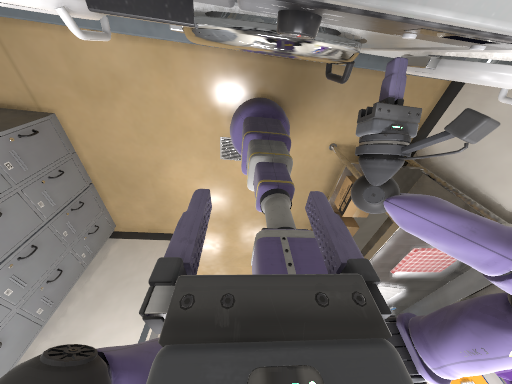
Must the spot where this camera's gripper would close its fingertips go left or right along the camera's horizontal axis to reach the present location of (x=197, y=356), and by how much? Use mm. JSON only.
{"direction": "left", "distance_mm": 18}

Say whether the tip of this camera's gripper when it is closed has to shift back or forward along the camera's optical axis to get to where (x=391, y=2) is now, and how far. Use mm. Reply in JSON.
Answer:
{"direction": "forward", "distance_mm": 27}

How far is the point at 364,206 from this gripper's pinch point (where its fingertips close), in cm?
21.2

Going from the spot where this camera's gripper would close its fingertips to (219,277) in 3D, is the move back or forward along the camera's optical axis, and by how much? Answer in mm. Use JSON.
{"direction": "back", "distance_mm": 65}

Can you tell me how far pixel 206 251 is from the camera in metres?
2.39

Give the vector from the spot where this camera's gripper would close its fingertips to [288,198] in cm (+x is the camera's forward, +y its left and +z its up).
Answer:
(53.2, -11.6, -1.9)

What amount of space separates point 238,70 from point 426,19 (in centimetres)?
120.8

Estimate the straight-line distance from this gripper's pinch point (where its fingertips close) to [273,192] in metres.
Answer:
0.53

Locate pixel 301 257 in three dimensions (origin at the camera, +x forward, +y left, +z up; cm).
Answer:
(42.5, -10.7, -15.4)

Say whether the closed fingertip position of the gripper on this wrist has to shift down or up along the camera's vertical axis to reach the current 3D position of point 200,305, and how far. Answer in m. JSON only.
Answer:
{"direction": "down", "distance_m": 0.031}

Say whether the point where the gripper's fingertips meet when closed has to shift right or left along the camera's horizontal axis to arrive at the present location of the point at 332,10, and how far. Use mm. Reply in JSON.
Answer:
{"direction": "right", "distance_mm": 73}

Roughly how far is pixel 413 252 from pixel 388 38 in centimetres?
101.2

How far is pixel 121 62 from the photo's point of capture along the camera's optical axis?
1121 mm

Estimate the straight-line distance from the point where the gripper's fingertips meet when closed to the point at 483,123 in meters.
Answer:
0.22

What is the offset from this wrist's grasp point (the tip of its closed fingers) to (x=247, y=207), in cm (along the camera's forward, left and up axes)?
(179.7, 9.4, -16.0)

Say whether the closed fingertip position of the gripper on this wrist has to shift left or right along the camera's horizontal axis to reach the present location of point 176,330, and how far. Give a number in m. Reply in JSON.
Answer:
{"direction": "left", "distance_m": 0.026}

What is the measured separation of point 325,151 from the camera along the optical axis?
5.104 ft

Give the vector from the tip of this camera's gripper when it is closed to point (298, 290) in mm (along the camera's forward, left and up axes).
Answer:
(-67, -12, -29)

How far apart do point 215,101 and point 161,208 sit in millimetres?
1233

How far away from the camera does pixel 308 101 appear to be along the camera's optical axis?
4.275 ft
